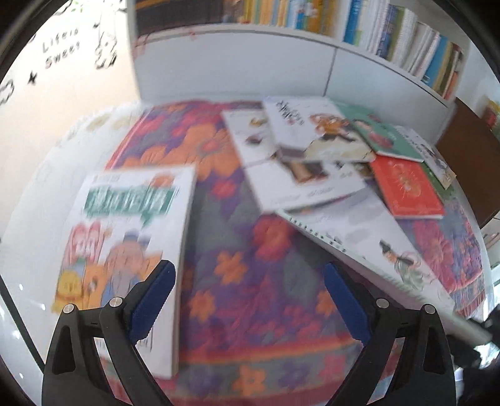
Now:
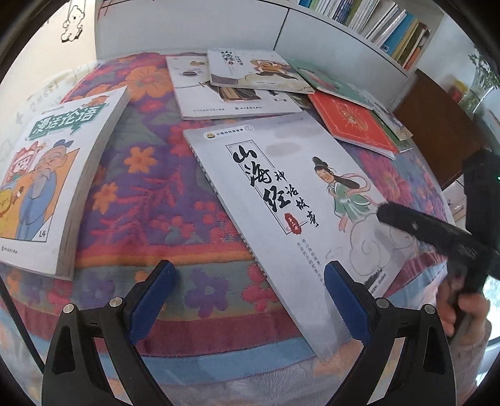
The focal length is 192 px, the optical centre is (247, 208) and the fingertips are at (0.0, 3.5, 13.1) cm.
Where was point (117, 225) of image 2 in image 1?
[222, 334]
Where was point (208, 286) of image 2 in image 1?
[296, 372]
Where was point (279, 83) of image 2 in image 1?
[342, 151]
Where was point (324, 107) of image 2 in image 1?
[384, 177]
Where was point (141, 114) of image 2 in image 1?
[215, 202]
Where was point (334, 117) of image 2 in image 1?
[393, 188]
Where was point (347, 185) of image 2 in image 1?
[406, 262]
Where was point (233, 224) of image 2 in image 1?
[317, 323]
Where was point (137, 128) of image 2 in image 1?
[216, 224]
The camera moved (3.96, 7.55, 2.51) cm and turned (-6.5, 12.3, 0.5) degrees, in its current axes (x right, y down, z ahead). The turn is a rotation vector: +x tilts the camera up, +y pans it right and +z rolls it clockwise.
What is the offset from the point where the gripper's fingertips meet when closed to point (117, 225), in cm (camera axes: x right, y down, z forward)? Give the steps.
Same point in image 1: (222, 334)
Lens distortion: too large to triangulate
Depth ≈ 11.1 cm
Right of the camera ≈ -9.0 cm
Down from the camera ≈ 1.2 cm
From the fingertips = (right, down, depth) - fingertips = (-9.0, 1.2, 11.1) - (0.0, 3.5, 13.1) = (-9.0, -2.3, -2.0) cm
If I closed now, would that point be between the fingertips? no
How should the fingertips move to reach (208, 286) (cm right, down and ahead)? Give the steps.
Same point in image 1: (296, 372)
Lens distortion: too large to triangulate
Depth ≈ 11.2 cm
Right of the camera ≈ -2.5 cm
Down from the camera ≈ 4.9 cm
From the fingertips = (right, down, depth) - fingertips = (-2.5, 4.9, 11.2) - (0.0, 3.5, 13.1) = (-2.5, 1.4, -1.9) cm
If I closed now, would that point be between the fingertips? maybe
